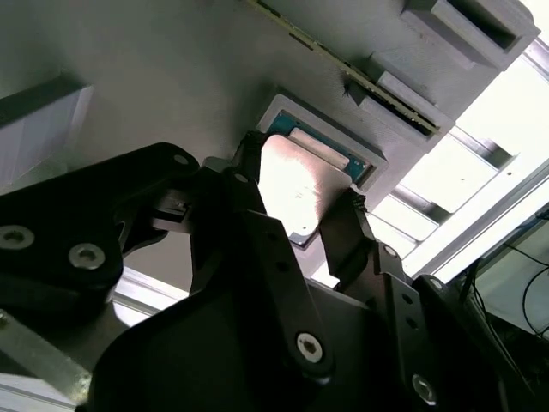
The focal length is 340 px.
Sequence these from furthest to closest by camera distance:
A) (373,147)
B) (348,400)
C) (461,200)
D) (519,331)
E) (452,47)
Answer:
(519,331), (461,200), (373,147), (452,47), (348,400)

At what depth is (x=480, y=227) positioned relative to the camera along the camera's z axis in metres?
0.188

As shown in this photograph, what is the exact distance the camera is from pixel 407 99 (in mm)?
121

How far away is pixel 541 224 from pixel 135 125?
123.8 centimetres

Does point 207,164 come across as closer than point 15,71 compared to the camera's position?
Yes

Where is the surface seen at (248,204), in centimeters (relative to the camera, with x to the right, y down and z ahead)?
(-0.7, 0.0, 9.9)

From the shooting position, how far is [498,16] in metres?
0.107

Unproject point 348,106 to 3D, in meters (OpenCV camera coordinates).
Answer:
(0.032, -0.042, 0.146)

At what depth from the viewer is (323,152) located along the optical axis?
5.60 inches

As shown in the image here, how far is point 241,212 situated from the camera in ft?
0.299

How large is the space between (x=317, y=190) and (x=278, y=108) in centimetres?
3.9

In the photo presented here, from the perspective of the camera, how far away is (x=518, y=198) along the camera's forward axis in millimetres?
177

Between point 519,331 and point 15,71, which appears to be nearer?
point 15,71

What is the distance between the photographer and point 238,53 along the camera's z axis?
0.136m

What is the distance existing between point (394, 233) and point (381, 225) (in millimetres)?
10

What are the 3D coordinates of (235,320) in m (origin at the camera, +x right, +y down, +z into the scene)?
(-0.008, 0.024, 0.071)

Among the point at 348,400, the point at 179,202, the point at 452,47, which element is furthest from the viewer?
the point at 452,47

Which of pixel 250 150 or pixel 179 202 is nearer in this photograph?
pixel 179 202

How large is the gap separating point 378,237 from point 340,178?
0.209 ft

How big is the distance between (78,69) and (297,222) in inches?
4.50

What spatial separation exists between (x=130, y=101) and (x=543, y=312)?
1.588m

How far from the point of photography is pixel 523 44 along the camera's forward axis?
4.35 inches

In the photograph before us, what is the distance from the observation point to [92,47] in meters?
0.136
